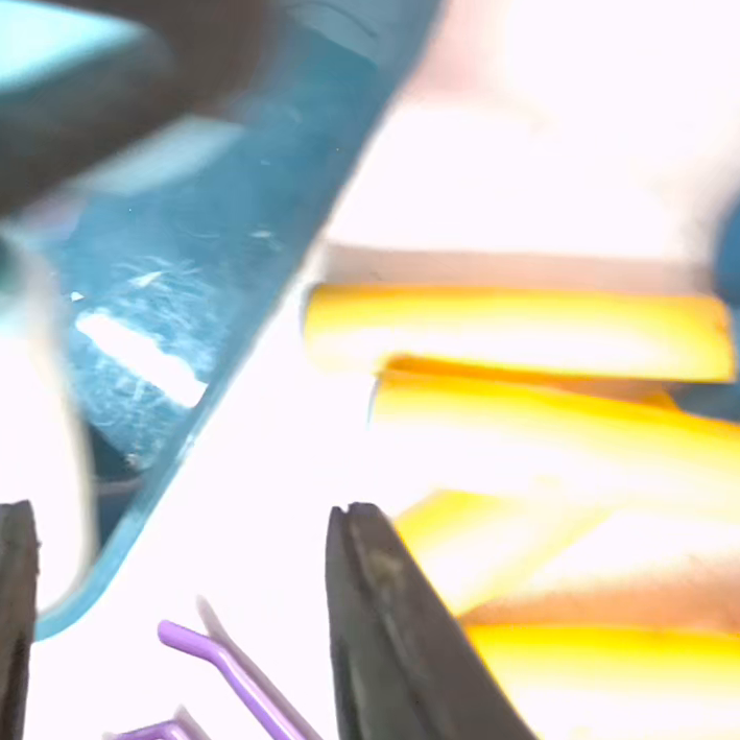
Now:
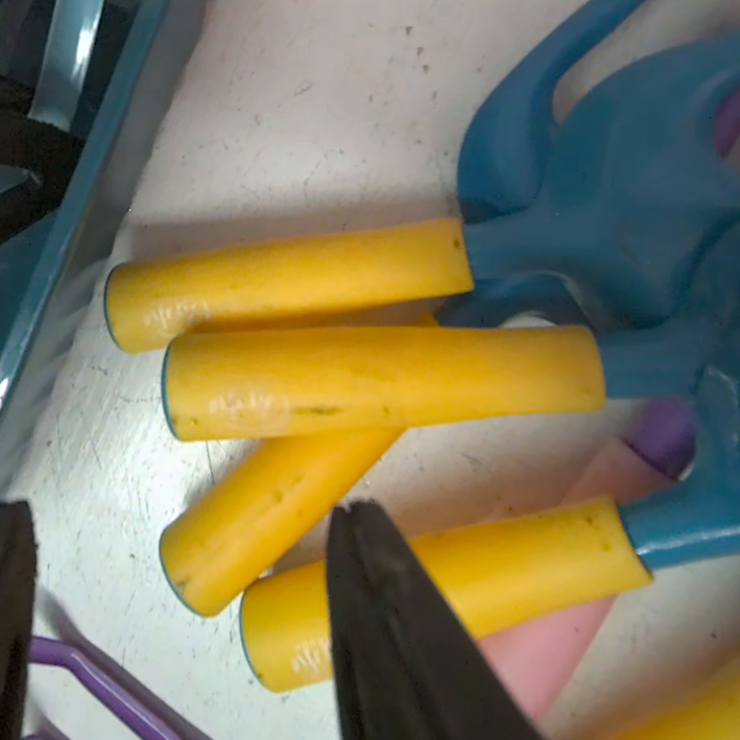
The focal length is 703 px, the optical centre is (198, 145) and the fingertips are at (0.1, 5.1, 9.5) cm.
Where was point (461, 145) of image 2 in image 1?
[723, 218]
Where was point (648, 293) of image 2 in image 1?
out of view
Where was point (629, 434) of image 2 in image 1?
out of view
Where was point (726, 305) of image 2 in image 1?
out of view
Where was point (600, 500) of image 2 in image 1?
out of view
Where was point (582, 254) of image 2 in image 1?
out of view
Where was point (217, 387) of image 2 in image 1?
[408, 428]
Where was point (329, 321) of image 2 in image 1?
[546, 383]
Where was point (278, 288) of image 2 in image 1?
[494, 338]
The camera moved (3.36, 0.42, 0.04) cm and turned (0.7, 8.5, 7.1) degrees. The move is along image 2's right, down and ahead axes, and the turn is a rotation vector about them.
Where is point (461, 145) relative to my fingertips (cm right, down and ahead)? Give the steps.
Same point in image 1: (723, 218)
Lens distortion: small
With the camera's turn undone = (723, 218) rotated by (-0.7, -8.5, -7.1) degrees = (581, 166)
Parallax in x = 581 - 461 = 120 px
Pixels from centre = 581 - 198 = 383 px
Depth = (focal length * move right - pixels from centre * move ahead) / parallax = (703 * 3.36 - 383 * 0.04) / 120 = (2362.08 - 15.32) / 120 = 2346.76 / 120 = 19.6 cm
Right of the camera = (x - centre x) * depth / focal length = (461 - 198) * 19.6 / 703 = 7.3 cm
Down from the camera = (y - centre y) * depth / focal length = (145 - 145) * 19.6 / 703 = 0.0 cm
From the fingertips = (right, down, depth) - fingertips = (7.3, 0.0, 19.6) - (0.1, 5.1, 9.5) = (7.2, -5.1, 10.1) cm
Would the fingertips close on that exact spot? no
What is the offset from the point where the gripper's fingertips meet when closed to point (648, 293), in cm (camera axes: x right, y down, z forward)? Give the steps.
Same point in image 1: out of view, so can't triangulate
Estimated depth: about 15.5 cm
Right of the camera: about 10.0 cm
Down from the camera: about 3.1 cm
From the fingertips = (right, down, depth) - fingertips = (10.0, 3.1, 15.5) - (0.1, 5.1, 9.5) = (9.9, -2.0, 6.0) cm
Would the fingertips close on that exact spot? no
